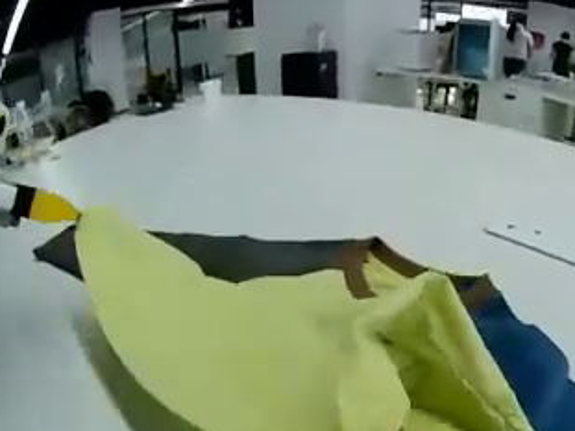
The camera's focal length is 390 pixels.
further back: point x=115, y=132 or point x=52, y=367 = point x=115, y=132
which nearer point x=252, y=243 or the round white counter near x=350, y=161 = point x=252, y=243
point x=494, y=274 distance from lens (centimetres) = 33.8
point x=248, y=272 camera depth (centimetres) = 38.0
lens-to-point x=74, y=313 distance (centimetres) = 36.3
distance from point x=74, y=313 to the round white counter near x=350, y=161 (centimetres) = 48.8
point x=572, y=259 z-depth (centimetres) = 34.7
